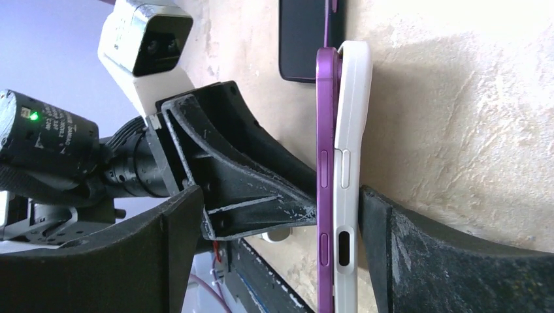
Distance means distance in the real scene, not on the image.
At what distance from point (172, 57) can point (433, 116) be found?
6.36 inches

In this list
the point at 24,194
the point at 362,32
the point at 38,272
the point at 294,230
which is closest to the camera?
the point at 38,272

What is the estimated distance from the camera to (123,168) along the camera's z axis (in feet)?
0.698

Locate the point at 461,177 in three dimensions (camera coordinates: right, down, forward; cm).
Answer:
(8.3, 0.8, 13.0)

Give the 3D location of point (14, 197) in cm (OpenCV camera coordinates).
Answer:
(-23.2, 3.1, 24.3)

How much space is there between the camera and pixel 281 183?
176 mm

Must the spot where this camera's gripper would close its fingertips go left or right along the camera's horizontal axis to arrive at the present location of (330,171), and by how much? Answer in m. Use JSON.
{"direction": "right", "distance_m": 0.024}

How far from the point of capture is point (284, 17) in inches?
9.12

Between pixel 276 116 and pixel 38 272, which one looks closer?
pixel 38 272

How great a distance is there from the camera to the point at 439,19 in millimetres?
130

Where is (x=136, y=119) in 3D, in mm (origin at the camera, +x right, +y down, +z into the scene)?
(-108, -32, 210)

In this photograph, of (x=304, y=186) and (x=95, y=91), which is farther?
(x=95, y=91)

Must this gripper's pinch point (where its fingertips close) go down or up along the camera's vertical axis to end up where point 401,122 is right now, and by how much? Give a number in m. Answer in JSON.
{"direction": "up", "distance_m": 0.036}

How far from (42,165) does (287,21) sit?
0.201 metres

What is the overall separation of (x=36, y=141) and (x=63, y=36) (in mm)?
630

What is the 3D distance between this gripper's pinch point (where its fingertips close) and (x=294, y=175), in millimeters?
59

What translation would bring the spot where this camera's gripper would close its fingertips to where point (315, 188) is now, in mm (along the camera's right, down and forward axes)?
(25, 4, 51)

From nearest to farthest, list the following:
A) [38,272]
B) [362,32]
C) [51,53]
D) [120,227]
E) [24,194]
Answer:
[38,272], [120,227], [362,32], [24,194], [51,53]

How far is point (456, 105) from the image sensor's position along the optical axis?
5.04 inches

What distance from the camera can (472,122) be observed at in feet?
0.404

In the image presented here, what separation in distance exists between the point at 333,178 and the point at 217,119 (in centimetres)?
11.2

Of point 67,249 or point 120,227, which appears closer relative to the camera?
point 67,249

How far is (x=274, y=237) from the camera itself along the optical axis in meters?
0.276

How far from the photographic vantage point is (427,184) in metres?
0.146

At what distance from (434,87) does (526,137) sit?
4.5cm

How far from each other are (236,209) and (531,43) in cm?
16.9

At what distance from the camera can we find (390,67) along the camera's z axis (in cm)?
15.8
